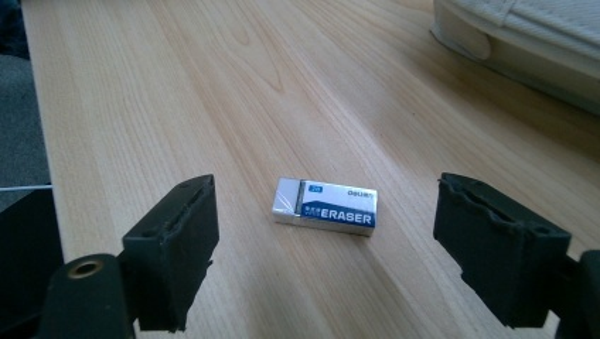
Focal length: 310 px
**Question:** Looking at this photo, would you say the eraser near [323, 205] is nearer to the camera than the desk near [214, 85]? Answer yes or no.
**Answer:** Yes.

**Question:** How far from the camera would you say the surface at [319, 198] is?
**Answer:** About 5.0 inches.

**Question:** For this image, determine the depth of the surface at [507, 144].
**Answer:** About 6.0 inches.

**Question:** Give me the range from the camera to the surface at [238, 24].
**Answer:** About 8.2 inches.

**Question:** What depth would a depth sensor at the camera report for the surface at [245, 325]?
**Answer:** About 4.5 inches.

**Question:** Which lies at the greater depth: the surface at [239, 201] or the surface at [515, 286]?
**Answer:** The surface at [239, 201].

